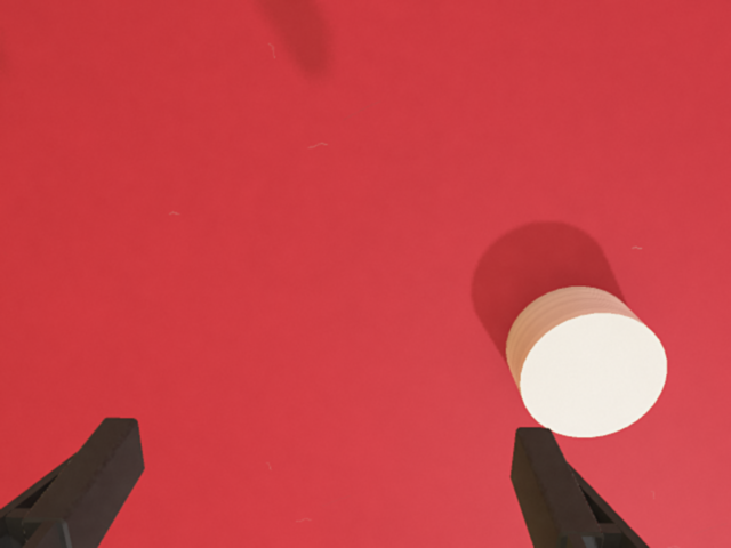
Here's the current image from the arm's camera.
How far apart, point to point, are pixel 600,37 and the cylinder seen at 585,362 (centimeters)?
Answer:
9.9 cm
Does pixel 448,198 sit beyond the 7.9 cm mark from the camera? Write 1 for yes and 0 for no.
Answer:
1
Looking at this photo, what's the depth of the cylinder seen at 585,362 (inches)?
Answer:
6.9 in
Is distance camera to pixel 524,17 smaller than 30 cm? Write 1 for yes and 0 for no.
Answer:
1
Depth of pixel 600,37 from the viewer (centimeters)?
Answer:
16.1 cm
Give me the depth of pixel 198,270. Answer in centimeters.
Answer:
19.0 cm
